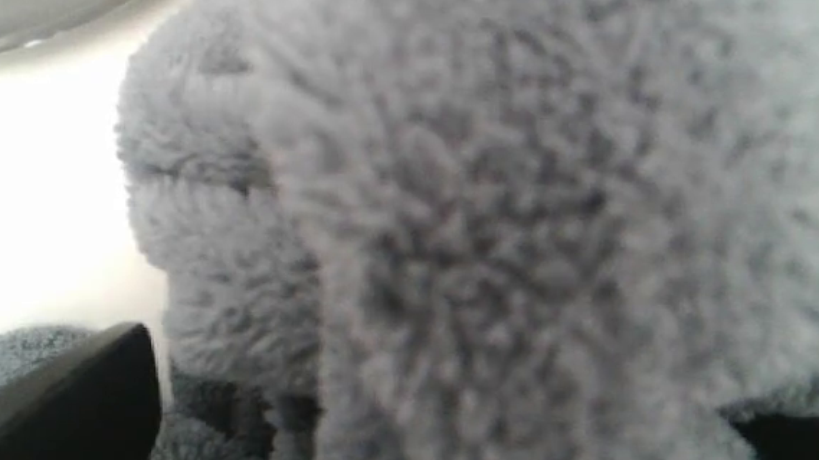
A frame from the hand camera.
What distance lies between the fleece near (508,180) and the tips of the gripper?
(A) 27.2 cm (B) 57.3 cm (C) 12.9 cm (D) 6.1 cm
D
